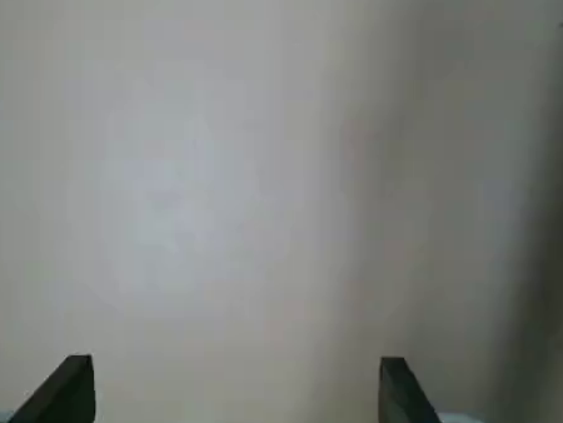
The spot at pixel (180, 117) appears at a camera distance of 57.8 cm.
From where the picture was taken, the spot at pixel (35, 89) is about 57.1 cm away.
The spot at pixel (138, 300) has a depth from the camera of 63.5 cm.
Between the spot at pixel (182, 50) and the spot at pixel (347, 332), the one lying at greater depth is the spot at pixel (347, 332).
The real-world distance between the spot at pixel (347, 332) and the spot at pixel (29, 215) is approximately 43.8 cm.
The spot at pixel (250, 103) sits 57.4 cm from the camera.
Seen from the camera, the spot at pixel (29, 215) lies at a depth of 60.8 cm.
